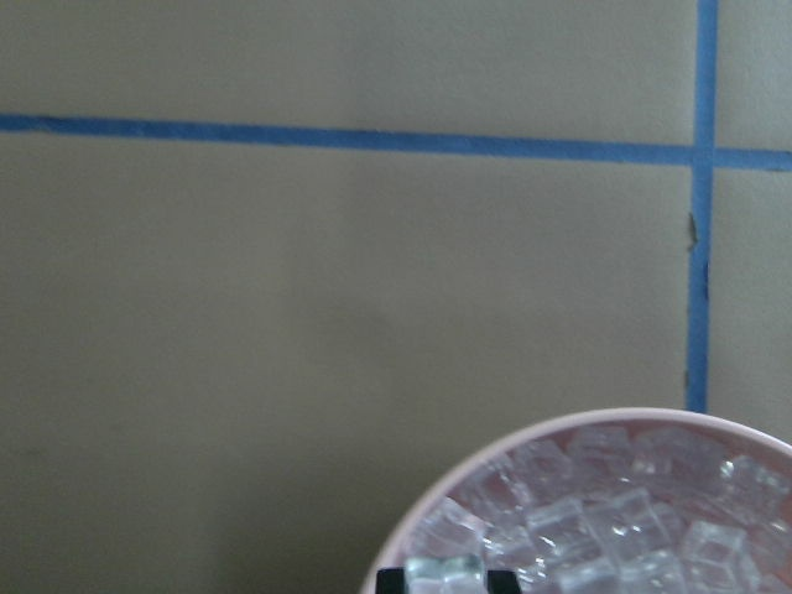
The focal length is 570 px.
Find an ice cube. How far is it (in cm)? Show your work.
Pixel: (713, 551)
Edge pixels: (681, 557), (750, 557)
Size in pixels = 750 - 681 = 69 px
Real size ~ 2.6 cm
Distance = focal length * real size / size in pixels = 570 * 2.6 / 69 = 21.5 cm
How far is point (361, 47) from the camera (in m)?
0.300
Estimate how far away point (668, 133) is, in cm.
28.9
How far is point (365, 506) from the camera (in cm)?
28.7
